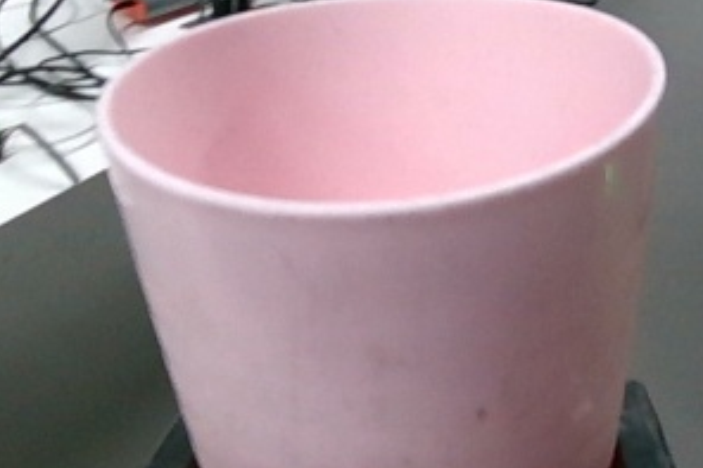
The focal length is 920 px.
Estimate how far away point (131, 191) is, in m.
0.094
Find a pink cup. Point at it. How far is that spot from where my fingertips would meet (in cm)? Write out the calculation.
Where the fingertips would meet: pixel (425, 466), depth ≈ 16.4 cm
Pink cup: pixel (340, 364), depth ≈ 9.3 cm
Ahead = object depth - fingertip depth = 9.3 - 16.4 = -7.1 cm
Right of the fingertips ≈ -0.4 cm
Down from the fingertips ≈ -3.7 cm
Distance = √(ahead² + right² + down²) = √((-7.1)² + (-0.4)² + (-3.7)²) = 8.0 cm
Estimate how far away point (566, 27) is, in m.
0.141
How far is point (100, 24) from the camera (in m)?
0.930
